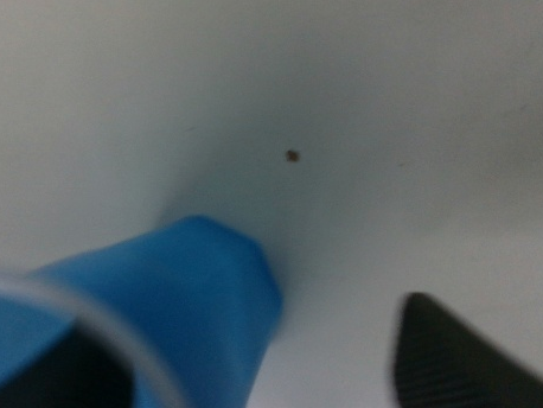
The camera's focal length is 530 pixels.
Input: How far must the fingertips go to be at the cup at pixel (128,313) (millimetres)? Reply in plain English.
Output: The Euclidean distance from the gripper fingertips to the cup at pixel (128,313) is 30mm.
